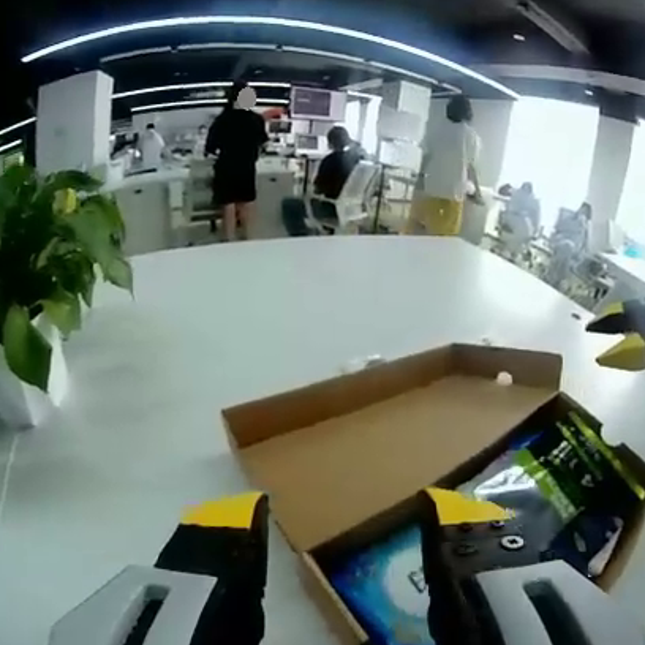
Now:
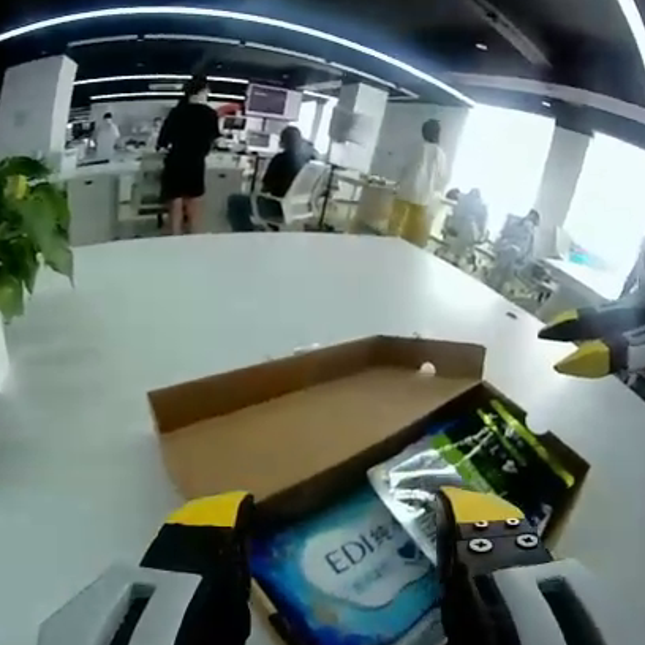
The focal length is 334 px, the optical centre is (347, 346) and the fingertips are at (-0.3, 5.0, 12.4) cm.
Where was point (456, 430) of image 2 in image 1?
[537, 445]
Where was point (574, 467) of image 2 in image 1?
out of view
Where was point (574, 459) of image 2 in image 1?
out of view
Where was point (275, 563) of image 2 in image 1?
[357, 582]
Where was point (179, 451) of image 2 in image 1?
[257, 468]
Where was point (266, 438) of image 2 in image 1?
[349, 456]
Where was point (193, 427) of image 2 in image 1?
[270, 442]
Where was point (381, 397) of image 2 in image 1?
[462, 410]
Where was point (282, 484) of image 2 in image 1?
[367, 503]
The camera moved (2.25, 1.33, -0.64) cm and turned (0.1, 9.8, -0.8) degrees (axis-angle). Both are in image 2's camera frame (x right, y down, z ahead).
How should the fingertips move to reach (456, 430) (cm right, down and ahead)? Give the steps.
Same point in image 1: (537, 445)
Lens distortion: too large to triangulate
Estimated depth ≈ 27.4 cm
Right of the camera ≈ 9.5 cm
Down from the camera ≈ 7.3 cm
Offset = (right, down, depth) − fingertips = (9.5, 7.3, 27.4) − (-0.3, 5.0, 12.4) = (9.8, 2.3, 15.0) cm
If I closed now, would that point be between the fingertips? no
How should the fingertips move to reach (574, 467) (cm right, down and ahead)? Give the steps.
Same point in image 1: out of view, so can't triangulate
Estimated depth ≈ 25.2 cm
Right of the camera ≈ 21.9 cm
Down from the camera ≈ 11.6 cm
Offset = (right, down, depth) − fingertips = (21.9, 11.6, 25.2) − (-0.3, 5.0, 12.4) = (22.2, 6.6, 12.8) cm
If I closed now, would that point be between the fingertips? no
